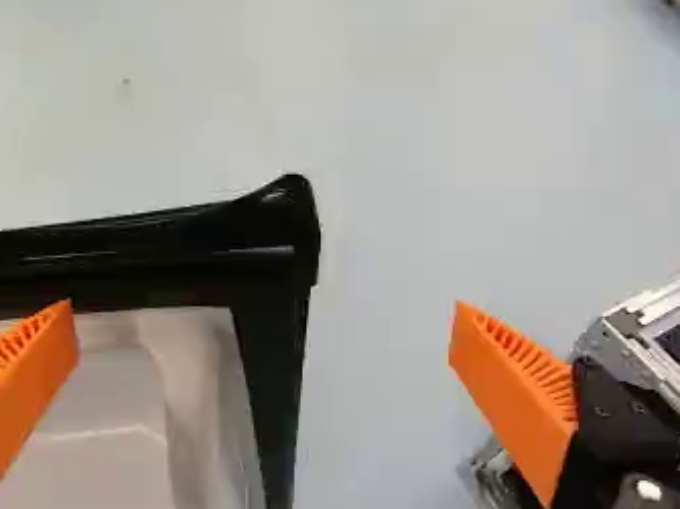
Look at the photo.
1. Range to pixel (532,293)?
1.17 m
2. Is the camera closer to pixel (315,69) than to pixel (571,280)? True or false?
False
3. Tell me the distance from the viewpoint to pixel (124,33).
1.73 m
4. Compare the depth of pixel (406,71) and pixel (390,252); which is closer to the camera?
Pixel (390,252)
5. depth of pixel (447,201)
1.31 m
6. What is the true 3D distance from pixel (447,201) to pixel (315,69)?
0.70 m
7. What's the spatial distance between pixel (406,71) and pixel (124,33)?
1.09 m
